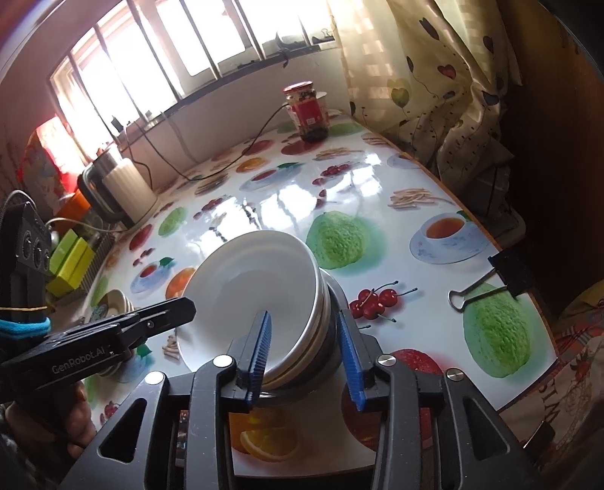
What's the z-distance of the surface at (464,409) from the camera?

4.5 cm

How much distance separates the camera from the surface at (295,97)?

39.2 cm

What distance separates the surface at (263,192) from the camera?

38.9 cm

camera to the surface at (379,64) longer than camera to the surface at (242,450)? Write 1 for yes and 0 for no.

1

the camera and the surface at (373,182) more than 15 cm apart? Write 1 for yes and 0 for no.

1

